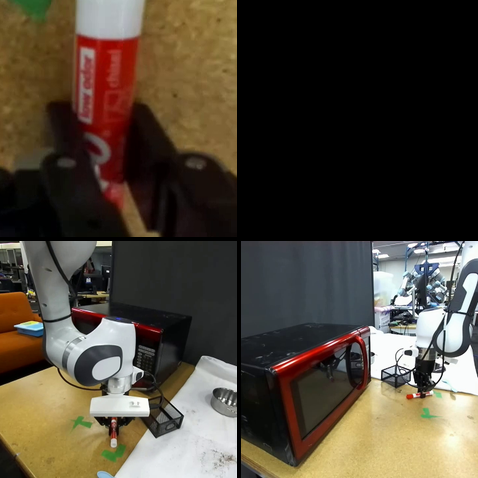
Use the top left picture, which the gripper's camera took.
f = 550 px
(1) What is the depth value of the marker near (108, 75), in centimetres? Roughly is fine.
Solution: 15 centimetres
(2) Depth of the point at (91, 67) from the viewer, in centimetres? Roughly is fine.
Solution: 15 centimetres
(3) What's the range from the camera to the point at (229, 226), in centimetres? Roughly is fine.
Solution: 10 centimetres
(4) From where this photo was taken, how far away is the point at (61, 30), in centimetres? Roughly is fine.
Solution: 16 centimetres
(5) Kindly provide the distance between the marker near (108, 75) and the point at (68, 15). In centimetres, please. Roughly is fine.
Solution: 2 centimetres
